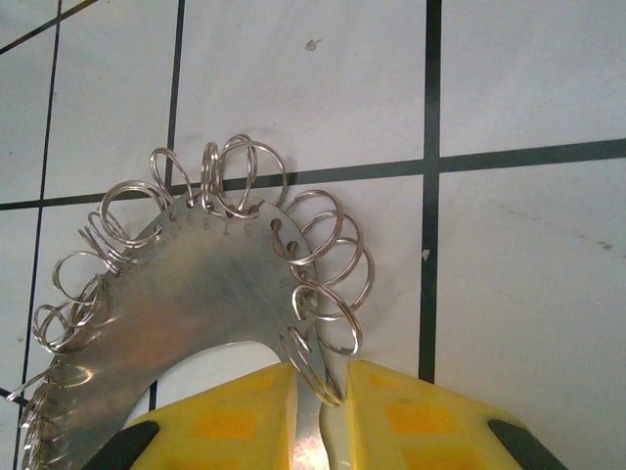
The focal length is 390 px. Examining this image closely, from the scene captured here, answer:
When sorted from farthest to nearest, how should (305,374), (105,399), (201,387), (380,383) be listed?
(105,399), (201,387), (305,374), (380,383)

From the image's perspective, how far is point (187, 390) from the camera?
0.132 meters

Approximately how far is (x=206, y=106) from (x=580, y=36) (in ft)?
0.369

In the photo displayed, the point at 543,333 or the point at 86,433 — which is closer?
the point at 543,333

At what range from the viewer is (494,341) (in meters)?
0.085

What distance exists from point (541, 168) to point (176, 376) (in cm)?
12.7

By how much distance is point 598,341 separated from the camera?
76 millimetres

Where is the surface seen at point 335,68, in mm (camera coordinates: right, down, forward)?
(7, -50, 113)

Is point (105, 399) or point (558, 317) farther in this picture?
point (105, 399)

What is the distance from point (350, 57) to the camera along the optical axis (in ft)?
0.364

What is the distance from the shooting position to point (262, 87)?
127mm

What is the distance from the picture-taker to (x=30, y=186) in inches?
8.14

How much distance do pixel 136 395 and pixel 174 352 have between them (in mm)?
27

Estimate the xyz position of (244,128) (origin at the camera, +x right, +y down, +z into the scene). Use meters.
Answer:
(-0.023, -0.037, 0.130)

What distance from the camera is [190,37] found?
0.488ft

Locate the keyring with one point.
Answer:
(197, 295)

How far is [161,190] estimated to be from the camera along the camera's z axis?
0.484 ft

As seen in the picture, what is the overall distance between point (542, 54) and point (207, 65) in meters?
0.109
